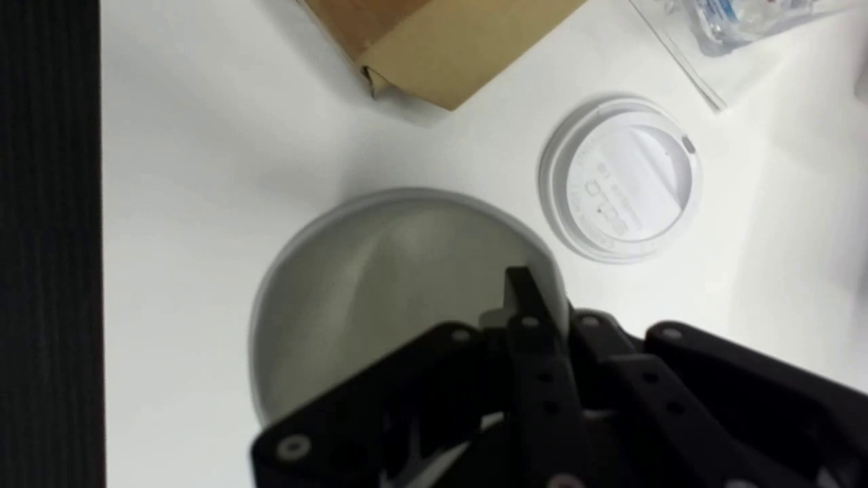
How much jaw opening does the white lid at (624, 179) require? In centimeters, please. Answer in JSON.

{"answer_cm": 8.3}

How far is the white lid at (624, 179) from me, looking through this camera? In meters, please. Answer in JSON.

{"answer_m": 0.264}

